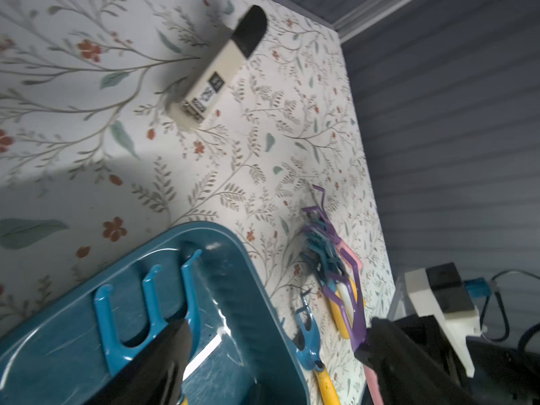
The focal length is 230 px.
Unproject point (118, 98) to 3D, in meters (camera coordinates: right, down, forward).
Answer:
(-0.123, -0.080, 0.189)

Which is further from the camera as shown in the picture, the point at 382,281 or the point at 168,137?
the point at 382,281

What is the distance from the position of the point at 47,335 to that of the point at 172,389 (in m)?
0.121

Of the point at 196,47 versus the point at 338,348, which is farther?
the point at 338,348

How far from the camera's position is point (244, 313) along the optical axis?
8.69 inches

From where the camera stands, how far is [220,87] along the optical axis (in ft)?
0.715

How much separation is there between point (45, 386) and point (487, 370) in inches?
14.33

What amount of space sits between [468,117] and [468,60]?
11.0 cm

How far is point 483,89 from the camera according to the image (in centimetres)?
47.4

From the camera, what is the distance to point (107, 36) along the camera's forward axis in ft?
0.616

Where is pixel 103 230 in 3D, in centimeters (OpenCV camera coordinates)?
(-12.4, 2.0, 17.3)

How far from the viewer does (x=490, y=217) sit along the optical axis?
0.533 meters

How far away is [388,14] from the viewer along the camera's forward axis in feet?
1.749

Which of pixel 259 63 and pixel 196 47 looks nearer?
pixel 196 47

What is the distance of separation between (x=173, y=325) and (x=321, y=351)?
34.7 cm

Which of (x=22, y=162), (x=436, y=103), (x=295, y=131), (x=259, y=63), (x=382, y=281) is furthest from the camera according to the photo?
(x=382, y=281)

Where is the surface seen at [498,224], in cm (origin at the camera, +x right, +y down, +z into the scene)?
(55.0, 5.0, 52.8)

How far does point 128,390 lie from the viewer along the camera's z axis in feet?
0.203

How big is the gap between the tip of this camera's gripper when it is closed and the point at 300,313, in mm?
264

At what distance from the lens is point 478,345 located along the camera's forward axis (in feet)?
0.769

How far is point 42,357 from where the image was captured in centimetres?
14.3

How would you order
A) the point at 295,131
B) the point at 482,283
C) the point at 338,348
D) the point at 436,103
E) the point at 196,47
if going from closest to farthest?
the point at 482,283 → the point at 196,47 → the point at 295,131 → the point at 338,348 → the point at 436,103

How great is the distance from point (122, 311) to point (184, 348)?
0.112m

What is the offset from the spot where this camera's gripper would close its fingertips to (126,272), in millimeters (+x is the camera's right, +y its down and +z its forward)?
(-114, 0, 84)

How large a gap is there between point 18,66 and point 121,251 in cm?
12.9

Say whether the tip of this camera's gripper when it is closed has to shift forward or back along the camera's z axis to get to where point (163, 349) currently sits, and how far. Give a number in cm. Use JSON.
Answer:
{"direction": "back", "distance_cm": 1.7}

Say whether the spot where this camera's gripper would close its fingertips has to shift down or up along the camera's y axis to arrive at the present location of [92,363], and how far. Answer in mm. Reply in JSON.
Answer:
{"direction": "down", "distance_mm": 53}
